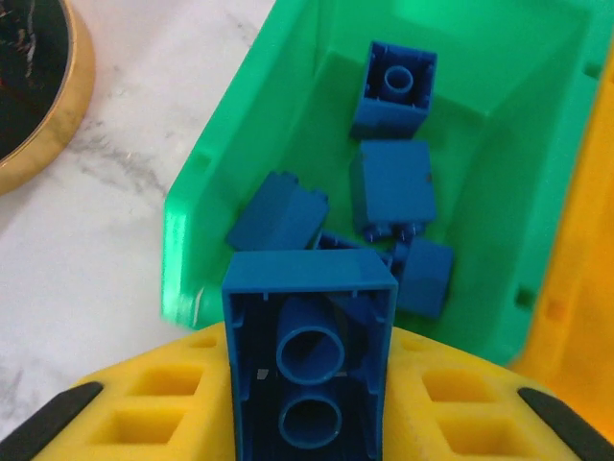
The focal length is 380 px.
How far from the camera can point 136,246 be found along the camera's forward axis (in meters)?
0.194

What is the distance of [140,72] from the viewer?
214mm

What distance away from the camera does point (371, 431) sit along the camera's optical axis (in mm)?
78

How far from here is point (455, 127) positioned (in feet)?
0.693

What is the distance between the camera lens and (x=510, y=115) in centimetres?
17.7

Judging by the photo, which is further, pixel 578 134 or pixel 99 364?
pixel 99 364

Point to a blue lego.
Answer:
[309,355]

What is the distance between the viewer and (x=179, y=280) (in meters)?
0.138

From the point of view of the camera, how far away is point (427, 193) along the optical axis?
168 millimetres

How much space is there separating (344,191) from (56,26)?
0.174 metres

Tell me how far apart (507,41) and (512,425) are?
0.168m

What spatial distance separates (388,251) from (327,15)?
0.383 ft

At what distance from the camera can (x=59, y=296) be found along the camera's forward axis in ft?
0.614

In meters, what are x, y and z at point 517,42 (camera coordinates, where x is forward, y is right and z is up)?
(0.163, 0.093, 0.082)

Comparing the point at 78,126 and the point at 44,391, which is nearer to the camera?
the point at 44,391

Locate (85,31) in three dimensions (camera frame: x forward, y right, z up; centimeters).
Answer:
(21.2, -12.5, 11.3)

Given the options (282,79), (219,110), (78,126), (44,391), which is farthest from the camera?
(78,126)

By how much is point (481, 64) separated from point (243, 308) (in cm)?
17.6
